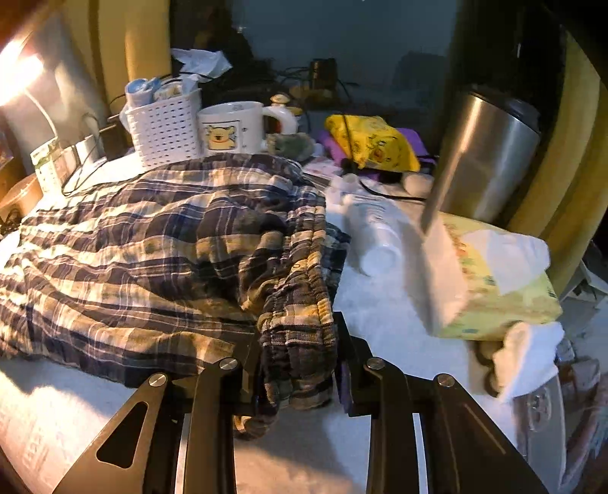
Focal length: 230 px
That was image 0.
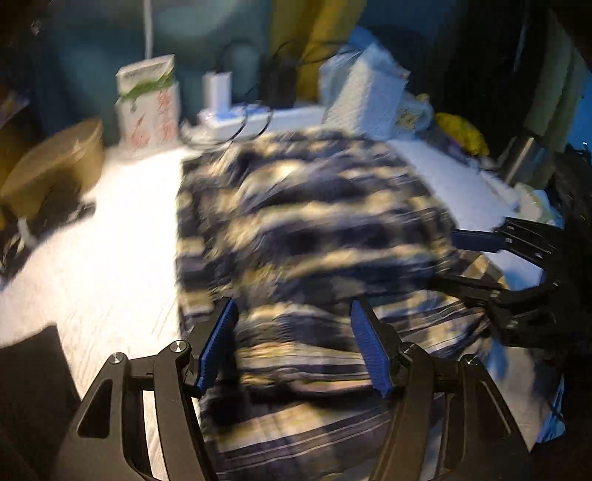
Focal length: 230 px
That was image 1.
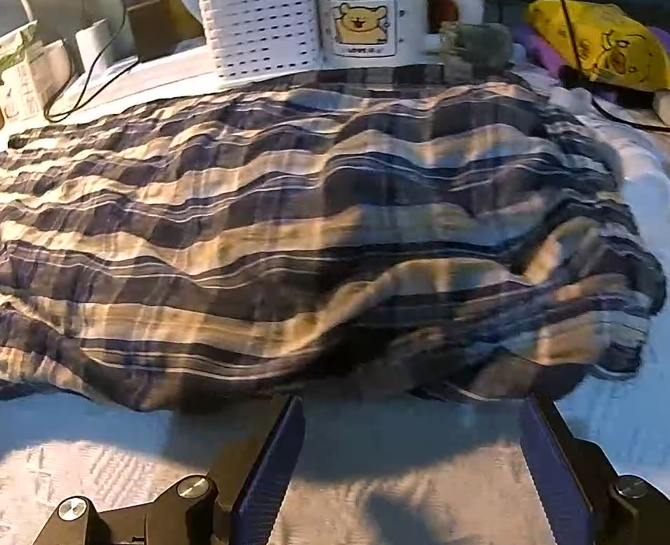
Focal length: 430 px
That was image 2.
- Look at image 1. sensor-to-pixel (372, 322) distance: 9.1 cm
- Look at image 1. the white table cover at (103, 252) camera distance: 14.7 cm
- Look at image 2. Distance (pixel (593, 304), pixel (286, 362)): 9.6 cm
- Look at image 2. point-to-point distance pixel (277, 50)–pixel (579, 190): 28.8 cm
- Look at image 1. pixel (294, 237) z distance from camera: 13.2 cm
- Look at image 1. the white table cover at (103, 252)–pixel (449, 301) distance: 28.7 cm
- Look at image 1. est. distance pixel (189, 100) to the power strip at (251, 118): 9.6 cm
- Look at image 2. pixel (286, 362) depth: 13.5 cm
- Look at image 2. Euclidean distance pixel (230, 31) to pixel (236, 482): 34.7 cm
